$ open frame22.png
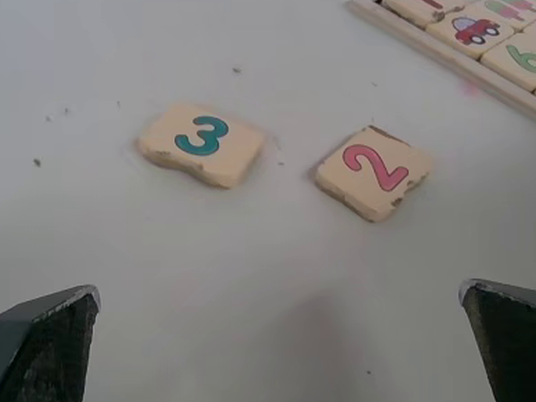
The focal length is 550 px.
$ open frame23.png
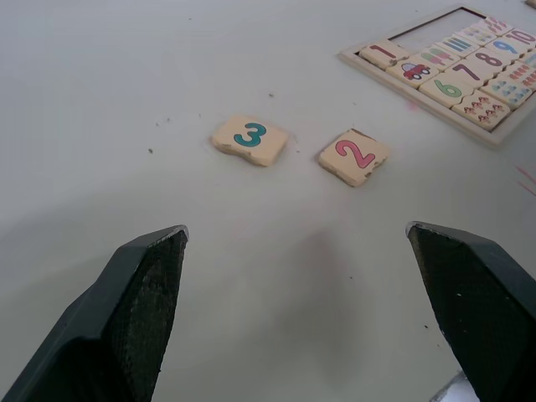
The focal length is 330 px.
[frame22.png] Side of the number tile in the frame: right.
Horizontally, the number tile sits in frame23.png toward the right.
